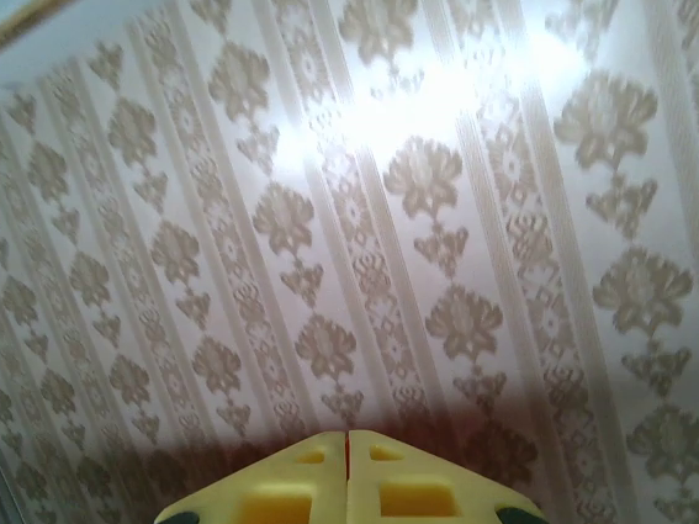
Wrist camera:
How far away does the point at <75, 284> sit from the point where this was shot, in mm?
587 mm
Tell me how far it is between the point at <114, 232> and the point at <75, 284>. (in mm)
101 mm
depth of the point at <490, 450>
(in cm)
45.3 cm
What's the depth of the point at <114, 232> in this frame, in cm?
54.5 cm
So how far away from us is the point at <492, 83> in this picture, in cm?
37.9 cm
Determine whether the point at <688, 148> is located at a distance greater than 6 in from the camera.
yep
